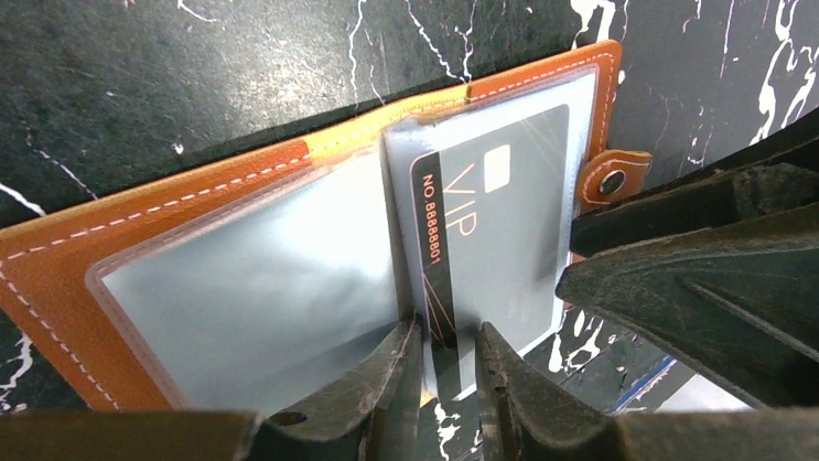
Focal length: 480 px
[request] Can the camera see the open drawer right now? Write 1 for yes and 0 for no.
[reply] 0
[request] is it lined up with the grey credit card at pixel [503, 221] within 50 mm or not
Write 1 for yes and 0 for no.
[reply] 1
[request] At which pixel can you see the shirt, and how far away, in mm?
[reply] This photo doesn't show any shirt.
